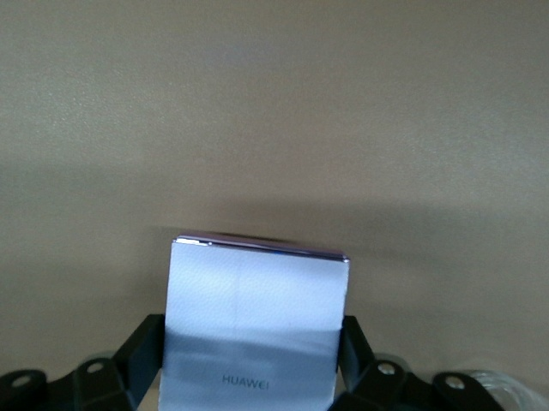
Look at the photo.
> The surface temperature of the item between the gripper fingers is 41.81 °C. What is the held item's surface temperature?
The held item's surface temperature is 41.81 °C.
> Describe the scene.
A pale rectangular device marked HUAWEI sits between two black gripper fingers at the bottom of the view. Behind it is a plain, greyish-beige surface with soft shadows. Something clear and shiny is partly visible at the lower right.
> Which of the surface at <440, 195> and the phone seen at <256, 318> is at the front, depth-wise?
the phone seen at <256, 318>
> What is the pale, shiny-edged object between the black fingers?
A Huawei phone, by the look of it
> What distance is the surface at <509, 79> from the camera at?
172 mm
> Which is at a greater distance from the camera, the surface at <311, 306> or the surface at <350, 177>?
the surface at <350, 177>
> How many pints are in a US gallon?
There are 8 US pints in a US gallon.
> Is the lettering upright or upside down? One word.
Upright
